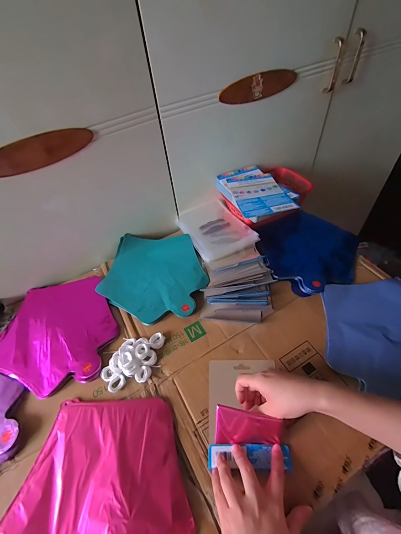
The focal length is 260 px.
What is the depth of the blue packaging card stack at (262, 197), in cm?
60.7
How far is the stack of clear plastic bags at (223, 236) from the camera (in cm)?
64.6
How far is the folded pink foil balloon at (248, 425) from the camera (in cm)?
37.5
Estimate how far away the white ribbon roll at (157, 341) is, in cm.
47.9
